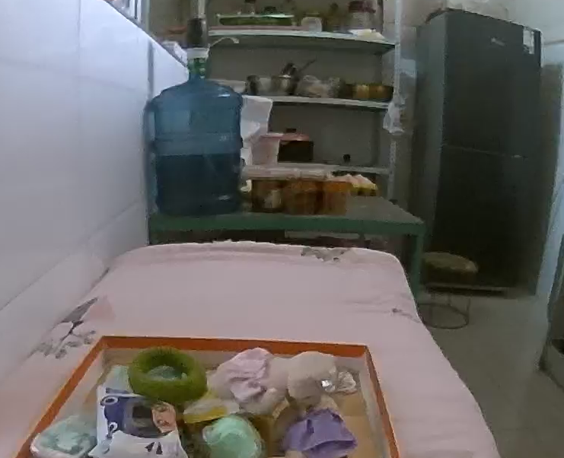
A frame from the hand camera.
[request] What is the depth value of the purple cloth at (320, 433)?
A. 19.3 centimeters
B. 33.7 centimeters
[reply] B
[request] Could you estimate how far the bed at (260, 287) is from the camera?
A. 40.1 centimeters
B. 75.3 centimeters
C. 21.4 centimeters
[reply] B
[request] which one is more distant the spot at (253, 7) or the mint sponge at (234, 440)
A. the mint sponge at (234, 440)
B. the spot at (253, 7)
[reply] B
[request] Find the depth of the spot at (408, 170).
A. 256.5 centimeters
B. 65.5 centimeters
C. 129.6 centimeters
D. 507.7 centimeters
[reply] A
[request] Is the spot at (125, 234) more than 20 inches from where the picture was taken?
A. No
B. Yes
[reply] B
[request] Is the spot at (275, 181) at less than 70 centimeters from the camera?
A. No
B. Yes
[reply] A
